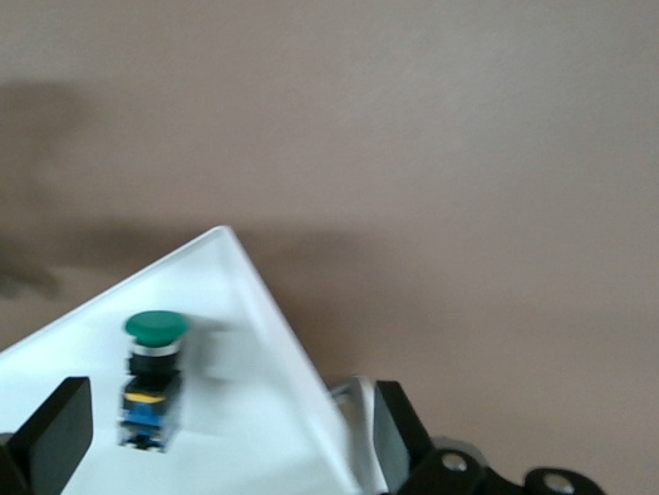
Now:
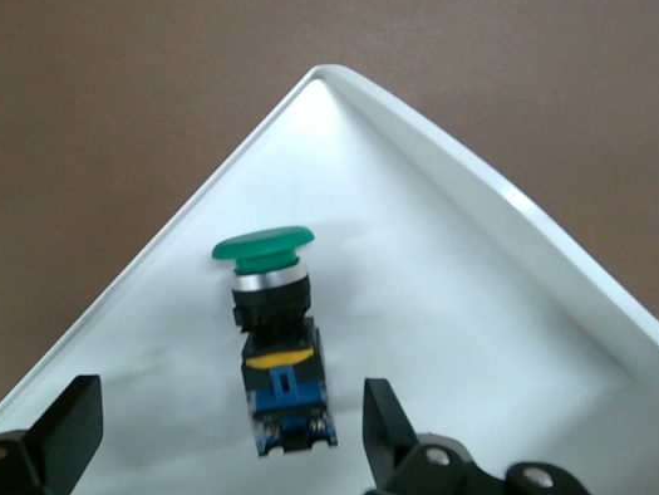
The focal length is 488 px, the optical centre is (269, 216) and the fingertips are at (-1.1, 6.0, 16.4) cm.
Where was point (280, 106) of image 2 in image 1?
[191, 243]
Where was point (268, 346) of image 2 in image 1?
[139, 389]
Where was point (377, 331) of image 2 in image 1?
[217, 389]
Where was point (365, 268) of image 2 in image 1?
[219, 351]
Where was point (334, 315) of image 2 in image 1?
[195, 373]
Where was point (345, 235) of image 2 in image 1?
[214, 328]
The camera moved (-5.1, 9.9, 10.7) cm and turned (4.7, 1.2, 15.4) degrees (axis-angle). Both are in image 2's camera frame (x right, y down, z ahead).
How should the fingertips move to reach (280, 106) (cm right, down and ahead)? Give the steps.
Same point in image 1: (191, 243)
Lens distortion: small
With the camera's turn undone = (191, 243) rotated by (-4.7, -1.2, -15.4) degrees = (195, 305)
Shift in y = 305 − 106 = 199 px
Pixels from centre = 305 − 216 = 89 px
Depth = (focal length × move down − pixels from centre × move ahead) / shift = (488 × 9.9 − 89 × 10.7) / 199 = (4831.2 − 952.3) / 199 = 3878.9 / 199 = 19.5 cm
Right of the camera = (x − centre x) × depth / focal length = (280 − 269) × 19.5 / 488 = 0.4 cm
Down from the camera = (y − centre y) × depth / focal length = (106 − 216) × 19.5 / 488 = -4.4 cm
From the fingertips = (right, down, depth) − fingertips = (0.4, -4.4, 19.5) − (-1.1, 6.0, 16.4) = (1.5, -10.4, 3.1) cm
Is that point where the fingertips would close? no
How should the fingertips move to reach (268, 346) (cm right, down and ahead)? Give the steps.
Same point in image 1: (139, 389)
Lens distortion: small
With the camera's turn undone = (139, 389) rotated by (-4.7, -1.2, -15.4) degrees = (182, 467)
Shift in y = 467 − 346 = 121 px
Pixels from centre = 467 − 216 = 251 px
Depth = (focal length × move down − pixels from centre × move ahead) / shift = (488 × 9.9 − 251 × 10.7) / 121 = (4831.2 − 2685.7) / 121 = 2145.5 / 121 = 17.7 cm
Right of the camera = (x − centre x) × depth / focal length = (268 − 269) × 17.7 / 488 = 0.0 cm
Down from the camera = (y − centre y) × depth / focal length = (346 − 216) × 17.7 / 488 = 4.7 cm
From the fingertips = (right, down, depth) − fingertips = (0.0, 4.7, 17.7) − (-1.1, 6.0, 16.4) = (1.1, -1.3, 1.3) cm
Is that point where the fingertips would close? maybe
